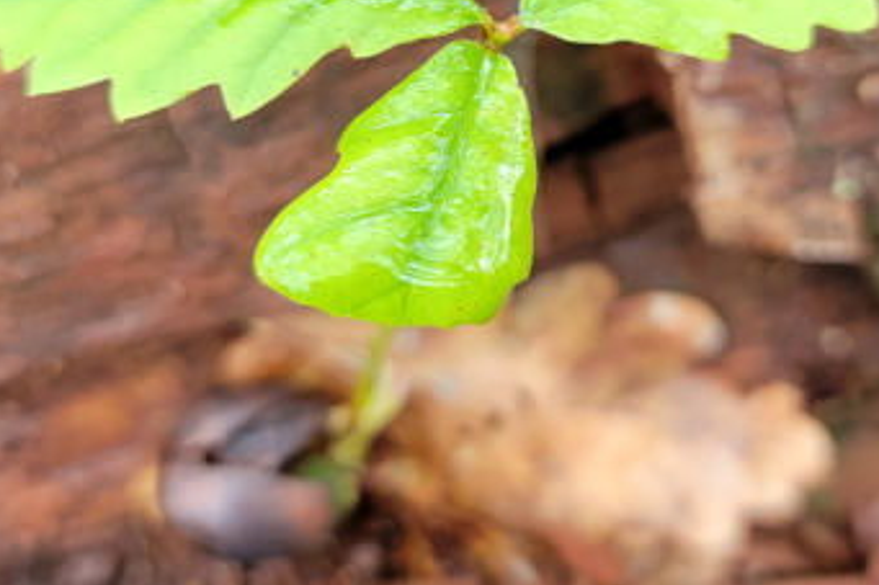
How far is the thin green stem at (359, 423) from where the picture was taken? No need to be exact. roughly 7 inches
